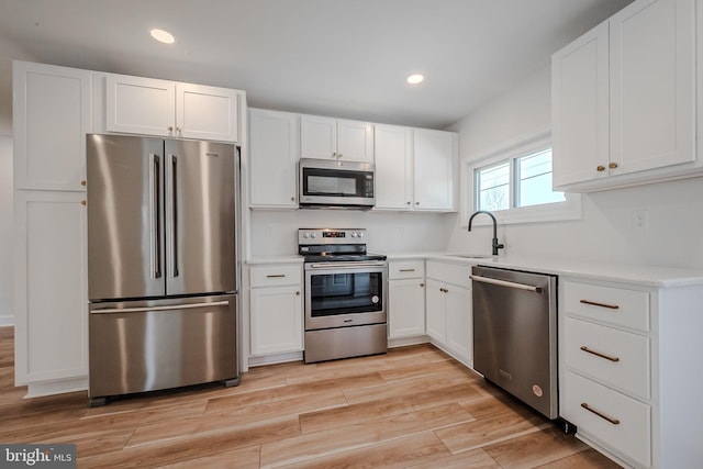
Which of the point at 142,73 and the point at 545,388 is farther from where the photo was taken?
the point at 142,73

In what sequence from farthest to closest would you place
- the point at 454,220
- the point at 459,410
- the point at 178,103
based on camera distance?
the point at 454,220
the point at 178,103
the point at 459,410

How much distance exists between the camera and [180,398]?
79.0 inches

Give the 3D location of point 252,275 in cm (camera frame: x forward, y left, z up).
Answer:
(243, 86, -35)

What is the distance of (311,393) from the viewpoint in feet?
6.68

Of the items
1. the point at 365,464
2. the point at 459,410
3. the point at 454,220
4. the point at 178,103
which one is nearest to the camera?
the point at 365,464

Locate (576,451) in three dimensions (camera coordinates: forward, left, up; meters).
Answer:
(1.44, -1.16, -1.12)

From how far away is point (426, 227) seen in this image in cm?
361

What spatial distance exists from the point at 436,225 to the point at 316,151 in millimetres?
1818

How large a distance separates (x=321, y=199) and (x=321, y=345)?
138cm

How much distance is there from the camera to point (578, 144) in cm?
177

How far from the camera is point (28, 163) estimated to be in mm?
1952

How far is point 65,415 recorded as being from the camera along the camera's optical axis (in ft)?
5.90

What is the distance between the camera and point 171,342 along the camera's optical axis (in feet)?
6.59

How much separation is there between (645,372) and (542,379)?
515 mm

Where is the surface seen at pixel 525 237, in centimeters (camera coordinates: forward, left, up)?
(249, -155, -3)

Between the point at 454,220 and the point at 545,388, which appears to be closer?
the point at 545,388

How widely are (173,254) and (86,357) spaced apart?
1.01m

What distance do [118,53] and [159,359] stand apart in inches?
88.7

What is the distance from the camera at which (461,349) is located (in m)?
2.35

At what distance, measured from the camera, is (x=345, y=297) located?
265 cm

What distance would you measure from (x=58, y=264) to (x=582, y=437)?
3.49 m

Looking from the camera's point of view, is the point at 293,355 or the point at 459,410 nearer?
the point at 459,410
